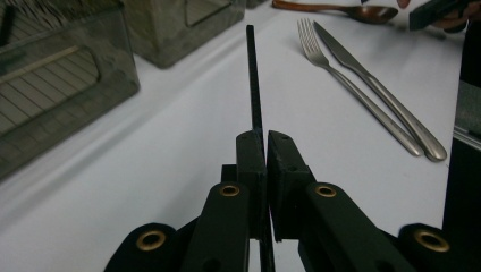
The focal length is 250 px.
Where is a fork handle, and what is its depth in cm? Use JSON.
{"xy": [395, 129], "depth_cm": 22.7}
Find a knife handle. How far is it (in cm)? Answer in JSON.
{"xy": [436, 154], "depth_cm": 21.1}
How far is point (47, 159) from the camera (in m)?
0.18
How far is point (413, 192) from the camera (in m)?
0.20
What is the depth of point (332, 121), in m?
0.23
